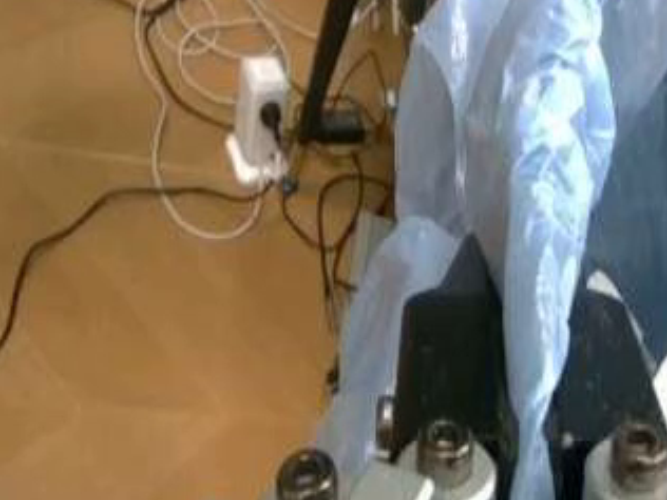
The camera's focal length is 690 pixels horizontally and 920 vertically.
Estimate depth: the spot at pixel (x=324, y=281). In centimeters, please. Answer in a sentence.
Seen from the camera, the spot at pixel (x=324, y=281) lies at a depth of 117.0 centimeters.
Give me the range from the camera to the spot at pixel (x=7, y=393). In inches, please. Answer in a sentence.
In this image, the depth of the spot at pixel (x=7, y=393) is roughly 38.1 inches.
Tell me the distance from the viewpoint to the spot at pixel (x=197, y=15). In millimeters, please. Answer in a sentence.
The depth of the spot at pixel (x=197, y=15) is 1479 millimeters.
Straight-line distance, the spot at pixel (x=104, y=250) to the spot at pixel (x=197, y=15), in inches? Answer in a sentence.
The direct distance between the spot at pixel (x=104, y=250) and the spot at pixel (x=197, y=15) works out to 20.3 inches.
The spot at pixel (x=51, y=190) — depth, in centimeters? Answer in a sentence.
The distance between the lens and the spot at pixel (x=51, y=190) is 116.4 centimeters.
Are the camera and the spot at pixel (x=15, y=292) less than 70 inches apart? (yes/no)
Yes
